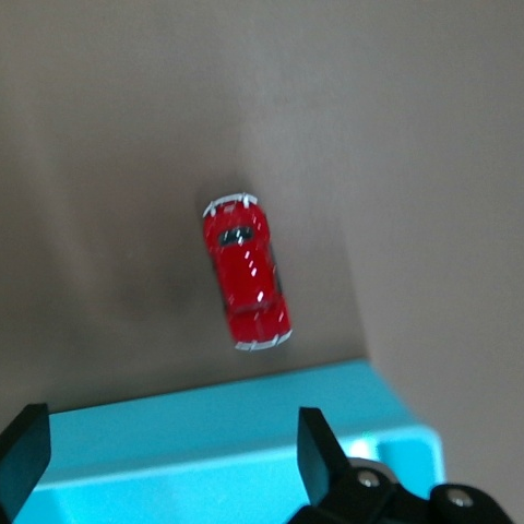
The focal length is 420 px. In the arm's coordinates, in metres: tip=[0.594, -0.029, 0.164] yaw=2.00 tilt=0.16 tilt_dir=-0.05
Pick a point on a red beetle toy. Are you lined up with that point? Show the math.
Red beetle toy: pixel (236, 226)
Going straight down, the gripper lands at: (205, 285)
Error right in the picture ≈ 0.022 m
Error up in the picture ≈ 0.051 m
Picture right, in the arm's axes = (cos(yaw), sin(yaw)) = (cos(2.00), sin(2.00)) = (-0.416, 0.909)
Picture up, in the arm's axes = (-sin(yaw), cos(yaw)) = (-0.909, -0.416)
Move = error right × picture right + error up × picture up = 0.022 × (-0.416, 0.909) + 0.051 × (-0.909, -0.416) = (-0.056, -0.001) m
Target = tip + move = (0.594, -0.029) + (-0.056, -0.001) = (0.538, -0.030) m
Length of the move = √((-0.056)² + (-0.001)²) = 0.056 m
Lined up (within 0.02 m)? 0.056 ≥ 0.02, so no
